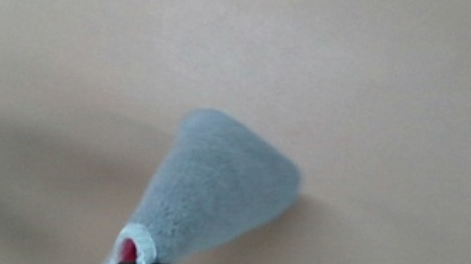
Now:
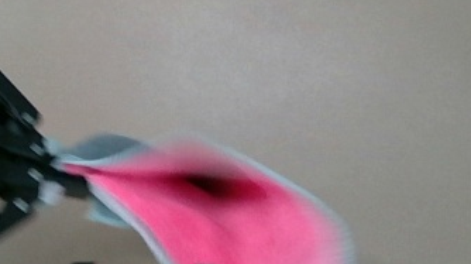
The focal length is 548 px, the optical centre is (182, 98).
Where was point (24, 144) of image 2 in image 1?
moved
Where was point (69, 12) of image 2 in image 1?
out of view
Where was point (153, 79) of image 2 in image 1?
[142, 61]
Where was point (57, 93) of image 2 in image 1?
[45, 75]
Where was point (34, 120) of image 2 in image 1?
moved
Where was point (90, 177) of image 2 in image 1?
moved
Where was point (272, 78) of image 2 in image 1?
[263, 60]
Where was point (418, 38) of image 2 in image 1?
[411, 21]
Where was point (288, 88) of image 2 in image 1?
[279, 70]
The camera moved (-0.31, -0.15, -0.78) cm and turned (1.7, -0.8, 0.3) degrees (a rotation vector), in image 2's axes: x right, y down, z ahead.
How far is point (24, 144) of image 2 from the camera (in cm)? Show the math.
Match in image 1: it moved, so can't triangulate
Depth by eye ≈ 28.2 cm
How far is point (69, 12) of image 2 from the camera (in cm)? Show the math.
Match in image 1: out of view, so can't triangulate
Depth by eye ≈ 62.9 cm
